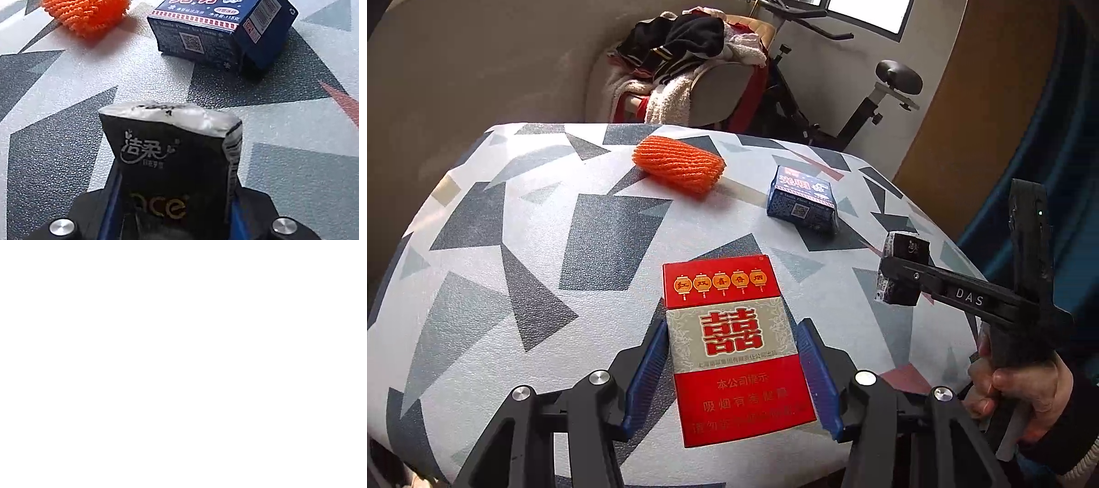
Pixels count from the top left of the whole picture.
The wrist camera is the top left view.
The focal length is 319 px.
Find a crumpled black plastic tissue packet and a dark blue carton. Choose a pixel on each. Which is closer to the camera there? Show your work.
Crumpled black plastic tissue packet: pixel (172, 177), depth ≈ 9.8 cm
Dark blue carton: pixel (221, 22), depth ≈ 23.0 cm
Comparison: 9.8 < 23.0
Closer to the camera: crumpled black plastic tissue packet
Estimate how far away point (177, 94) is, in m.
0.25
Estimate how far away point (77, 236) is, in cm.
7.7
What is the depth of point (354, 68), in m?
0.21
